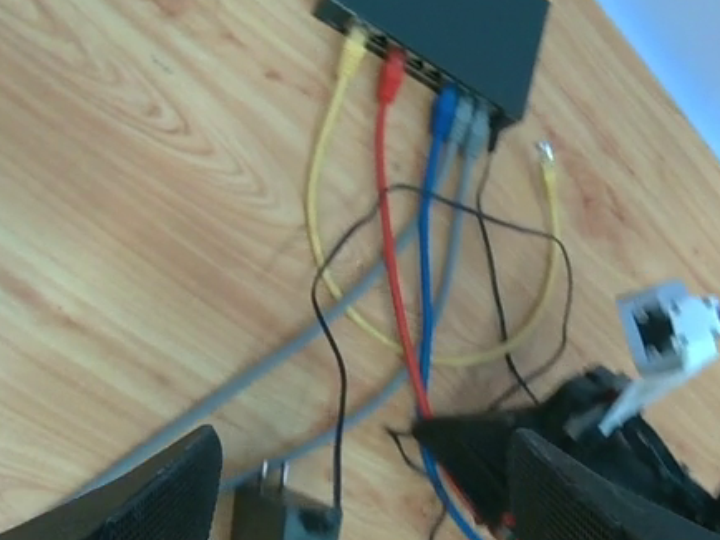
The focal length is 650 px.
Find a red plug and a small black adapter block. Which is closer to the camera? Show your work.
Red plug: at (392, 75), depth ≈ 40.9 cm
Small black adapter block: at (284, 534), depth ≈ 29.3 cm
Depths: 29.3 < 40.9
Answer: small black adapter block
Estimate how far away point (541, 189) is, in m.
0.488
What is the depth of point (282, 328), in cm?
38.0
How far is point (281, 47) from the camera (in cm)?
38.6
